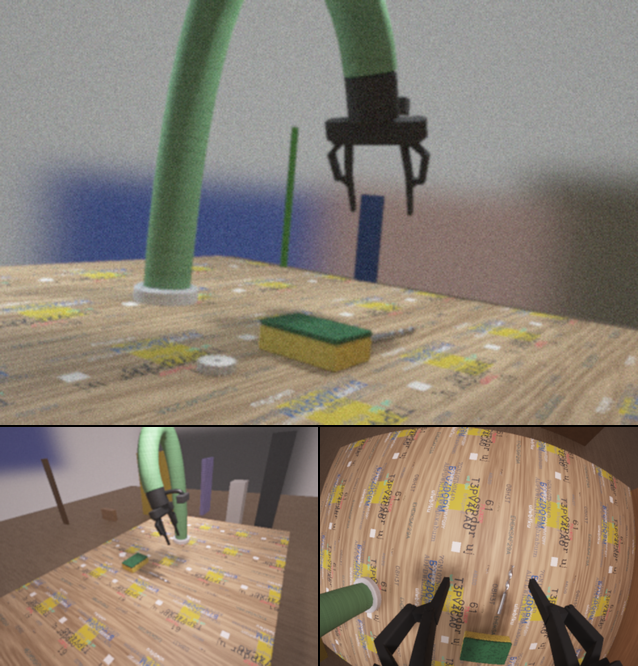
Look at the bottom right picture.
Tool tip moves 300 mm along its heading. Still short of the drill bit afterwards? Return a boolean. false
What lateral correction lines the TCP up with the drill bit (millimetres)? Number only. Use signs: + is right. 39
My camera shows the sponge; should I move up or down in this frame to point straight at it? down
